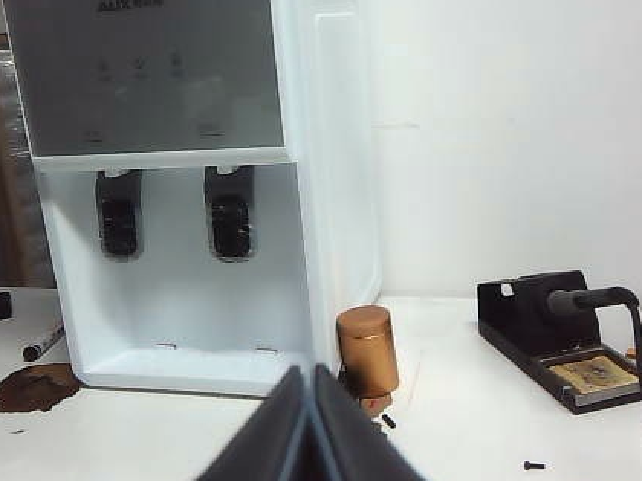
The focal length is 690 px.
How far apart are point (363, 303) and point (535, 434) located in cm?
22.0

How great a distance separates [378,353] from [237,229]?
0.16m

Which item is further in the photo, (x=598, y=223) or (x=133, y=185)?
(x=598, y=223)

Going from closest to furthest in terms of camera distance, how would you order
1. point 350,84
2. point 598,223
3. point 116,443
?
point 116,443
point 350,84
point 598,223

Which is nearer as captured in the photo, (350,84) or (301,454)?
(301,454)

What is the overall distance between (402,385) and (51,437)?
301 millimetres

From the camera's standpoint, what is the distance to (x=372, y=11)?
2.394 feet

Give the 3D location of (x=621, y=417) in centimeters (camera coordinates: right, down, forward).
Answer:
(22.7, 13.4, 54.8)

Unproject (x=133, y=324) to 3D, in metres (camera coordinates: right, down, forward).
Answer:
(-0.183, 0.082, 0.681)

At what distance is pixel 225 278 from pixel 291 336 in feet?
0.26

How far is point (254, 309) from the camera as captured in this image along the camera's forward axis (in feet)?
2.06

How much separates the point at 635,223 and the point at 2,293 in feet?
2.50

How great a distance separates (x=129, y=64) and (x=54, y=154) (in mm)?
108

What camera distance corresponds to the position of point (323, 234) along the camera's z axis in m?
0.57

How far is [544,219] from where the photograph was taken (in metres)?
0.75

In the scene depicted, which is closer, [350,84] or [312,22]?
[312,22]

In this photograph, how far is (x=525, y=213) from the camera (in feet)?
2.48

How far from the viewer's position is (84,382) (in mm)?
659

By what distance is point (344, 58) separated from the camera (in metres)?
0.63

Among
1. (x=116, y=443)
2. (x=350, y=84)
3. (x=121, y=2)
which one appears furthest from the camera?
(x=350, y=84)

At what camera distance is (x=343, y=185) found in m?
0.63

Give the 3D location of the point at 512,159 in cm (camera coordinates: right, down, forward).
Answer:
(20.3, -8.6, 74.1)

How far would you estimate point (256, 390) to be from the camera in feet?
2.00
